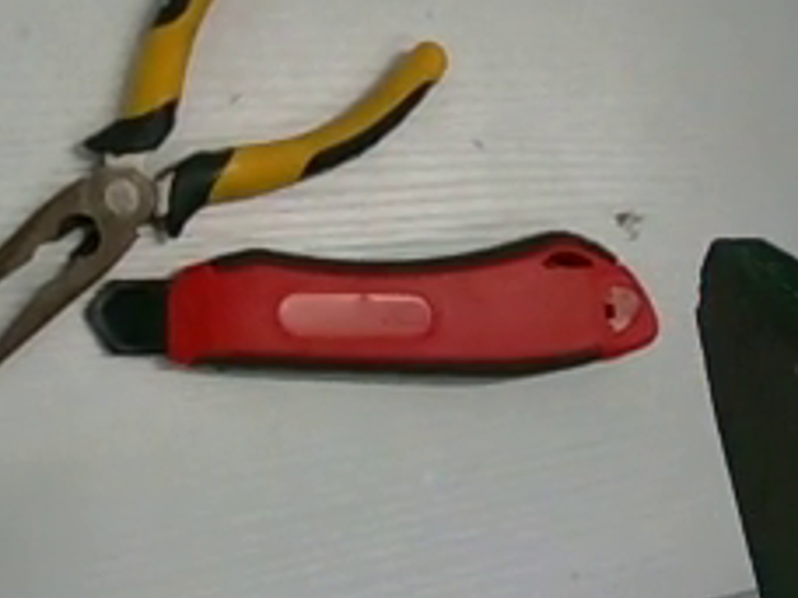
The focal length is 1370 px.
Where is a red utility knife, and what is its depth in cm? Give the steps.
Location: (537, 305)
Endpoints: (96, 331), (645, 299)
Apparent size = √((645 − 96)² + (331 − 299)²) = 550 px
Physical size ≈ 15.5 cm
Depth = focal length × physical size / apparent size = 1370 × 15.5 / 550 = 38.6 cm
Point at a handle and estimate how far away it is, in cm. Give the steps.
Location: (218, 176)
Endpoints: (165, 210), (442, 76)
Apparent size = √((442 − 165)² + (210 − 76)²) = 308 px
Physical size ≈ 8.9 cm
Depth = focal length × physical size / apparent size = 1370 × 8.9 / 308 = 39.6 cm
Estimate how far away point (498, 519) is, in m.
0.386
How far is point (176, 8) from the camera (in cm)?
37.1
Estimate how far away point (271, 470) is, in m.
0.367
